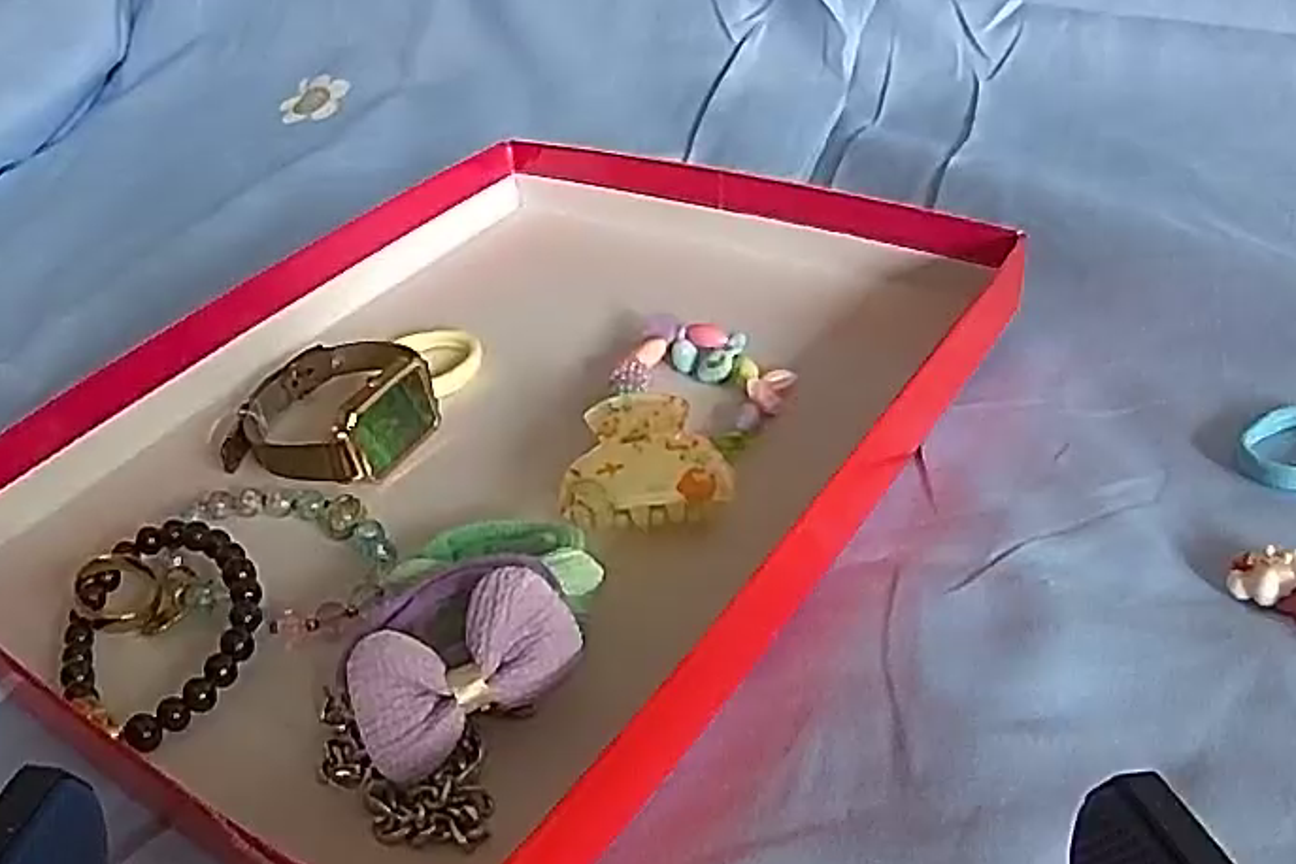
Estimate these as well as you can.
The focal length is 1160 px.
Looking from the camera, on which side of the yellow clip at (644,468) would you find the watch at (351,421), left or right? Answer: left
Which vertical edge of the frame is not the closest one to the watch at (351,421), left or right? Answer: right
